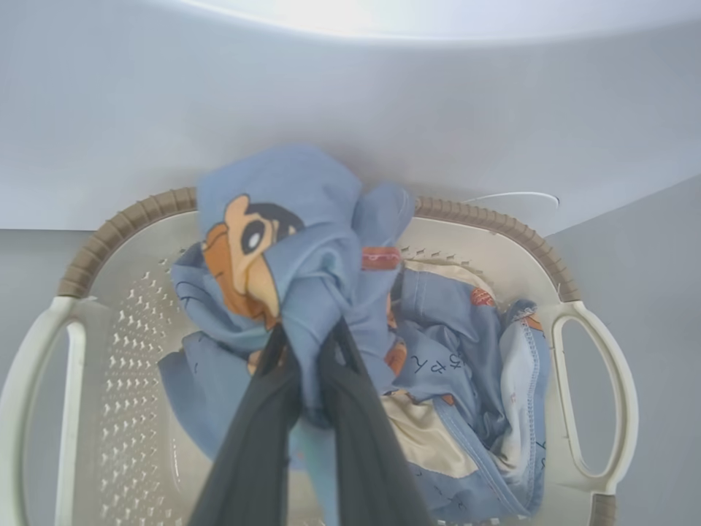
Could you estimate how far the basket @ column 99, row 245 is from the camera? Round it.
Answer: About 16 cm.
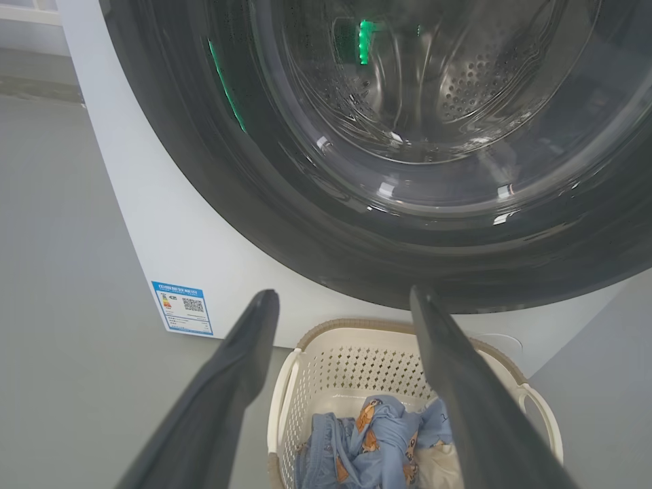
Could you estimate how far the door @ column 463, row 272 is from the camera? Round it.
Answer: About 32 cm.
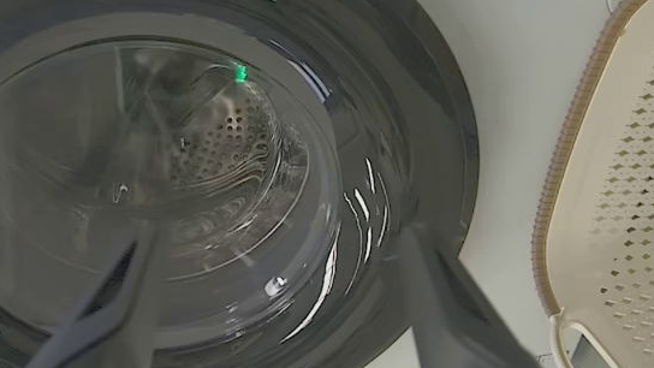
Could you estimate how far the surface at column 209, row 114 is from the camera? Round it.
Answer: About 45 cm.
